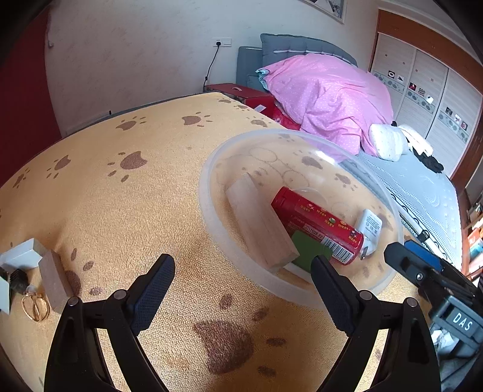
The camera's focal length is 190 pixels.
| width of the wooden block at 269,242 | 3cm |
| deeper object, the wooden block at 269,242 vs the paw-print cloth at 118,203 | the paw-print cloth |
